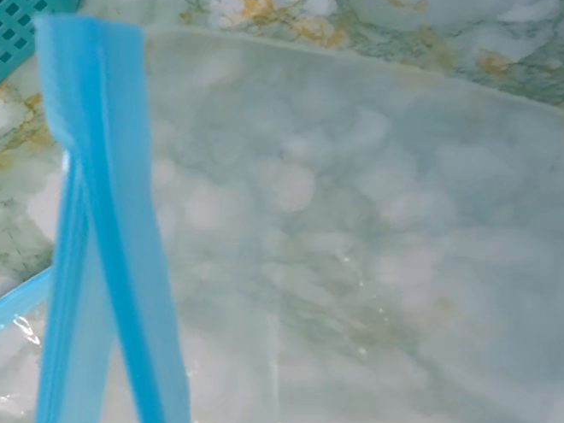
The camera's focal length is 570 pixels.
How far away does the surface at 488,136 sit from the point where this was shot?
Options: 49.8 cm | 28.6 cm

28.6 cm

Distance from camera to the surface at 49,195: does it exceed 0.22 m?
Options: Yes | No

Yes

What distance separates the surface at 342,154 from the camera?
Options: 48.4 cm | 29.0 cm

29.0 cm

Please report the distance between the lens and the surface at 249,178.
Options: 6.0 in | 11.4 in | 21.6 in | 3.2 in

11.4 in

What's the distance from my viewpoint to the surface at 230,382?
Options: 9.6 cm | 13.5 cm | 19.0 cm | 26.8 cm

26.8 cm

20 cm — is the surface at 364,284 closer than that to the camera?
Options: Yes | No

No

